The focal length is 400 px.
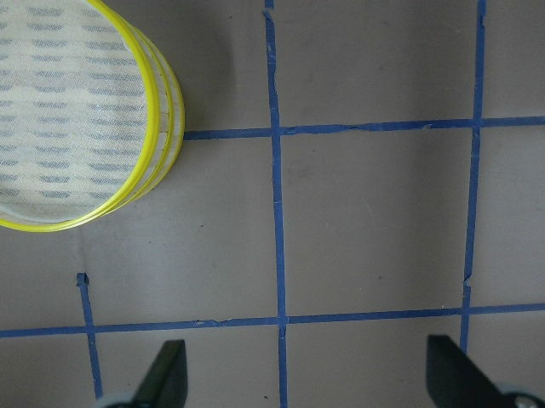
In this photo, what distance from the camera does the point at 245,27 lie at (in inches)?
17.25

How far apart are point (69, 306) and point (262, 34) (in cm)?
40.6

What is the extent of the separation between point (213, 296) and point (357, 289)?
0.597 ft

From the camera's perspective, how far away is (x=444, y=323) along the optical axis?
1.683 feet

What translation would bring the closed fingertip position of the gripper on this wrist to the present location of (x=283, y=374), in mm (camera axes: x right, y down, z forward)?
(0, 168, 362)

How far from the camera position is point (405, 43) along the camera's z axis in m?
0.442

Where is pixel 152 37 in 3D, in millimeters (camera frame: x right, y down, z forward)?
(-135, -185, 439)

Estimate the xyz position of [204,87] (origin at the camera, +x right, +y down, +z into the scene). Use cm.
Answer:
(-7.9, -13.2, 45.0)

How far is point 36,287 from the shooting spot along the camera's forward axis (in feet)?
1.614

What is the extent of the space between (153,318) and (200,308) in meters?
0.061

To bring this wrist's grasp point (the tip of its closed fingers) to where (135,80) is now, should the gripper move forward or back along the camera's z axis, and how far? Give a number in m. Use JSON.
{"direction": "forward", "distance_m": 0.203}

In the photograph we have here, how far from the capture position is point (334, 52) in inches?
17.44

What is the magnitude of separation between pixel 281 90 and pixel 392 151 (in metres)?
0.149

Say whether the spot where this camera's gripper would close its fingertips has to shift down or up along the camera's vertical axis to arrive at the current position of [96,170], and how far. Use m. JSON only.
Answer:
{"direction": "up", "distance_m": 0.090}

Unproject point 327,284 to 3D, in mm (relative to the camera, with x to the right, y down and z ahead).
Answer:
(67, 101, 499)

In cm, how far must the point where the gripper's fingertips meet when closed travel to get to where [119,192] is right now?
24.6

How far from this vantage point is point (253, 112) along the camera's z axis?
456 millimetres

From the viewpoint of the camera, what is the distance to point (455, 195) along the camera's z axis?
0.479m

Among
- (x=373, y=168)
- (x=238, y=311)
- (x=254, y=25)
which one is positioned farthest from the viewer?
(x=238, y=311)

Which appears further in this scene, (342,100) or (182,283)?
(182,283)

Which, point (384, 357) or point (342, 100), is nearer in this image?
point (342, 100)

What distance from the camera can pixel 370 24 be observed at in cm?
43.8

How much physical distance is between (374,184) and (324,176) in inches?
2.41

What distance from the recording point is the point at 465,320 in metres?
0.513

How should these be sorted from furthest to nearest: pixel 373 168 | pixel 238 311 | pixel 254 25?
pixel 238 311, pixel 373 168, pixel 254 25

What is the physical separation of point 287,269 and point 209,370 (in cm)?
17.2

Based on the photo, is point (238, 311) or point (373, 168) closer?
point (373, 168)
